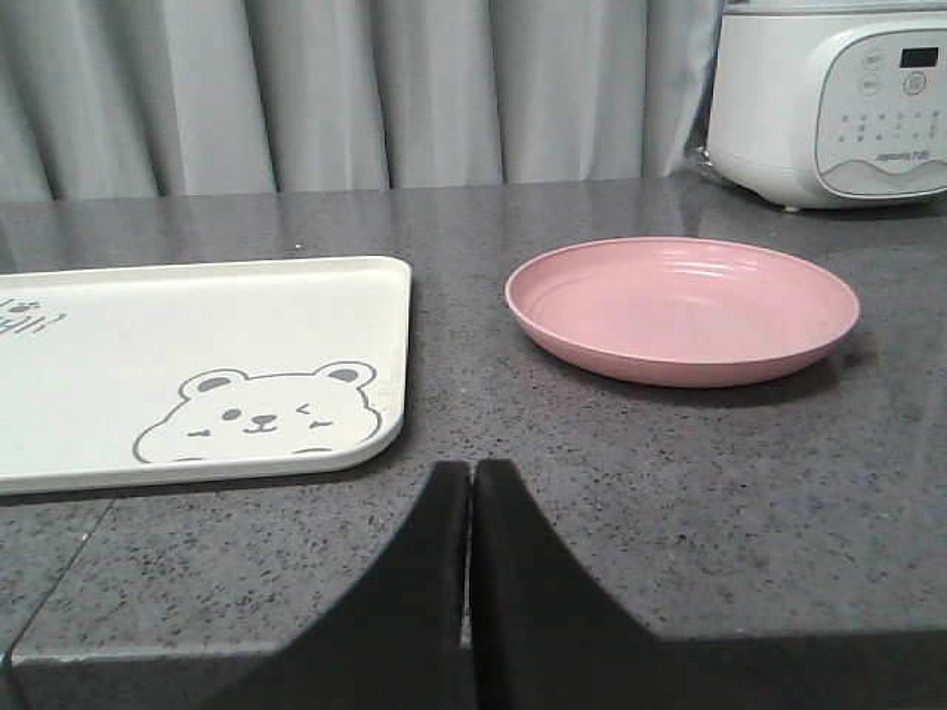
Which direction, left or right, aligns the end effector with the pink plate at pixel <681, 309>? right
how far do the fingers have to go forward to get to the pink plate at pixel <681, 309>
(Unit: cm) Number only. 33.3
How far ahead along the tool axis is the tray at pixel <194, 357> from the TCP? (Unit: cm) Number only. 29.7
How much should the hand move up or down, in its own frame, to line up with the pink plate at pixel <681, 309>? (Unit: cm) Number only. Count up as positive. -8.3
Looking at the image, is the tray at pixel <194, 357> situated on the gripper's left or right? left
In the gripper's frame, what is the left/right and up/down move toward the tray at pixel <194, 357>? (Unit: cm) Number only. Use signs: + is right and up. [-16.0, -9.8]
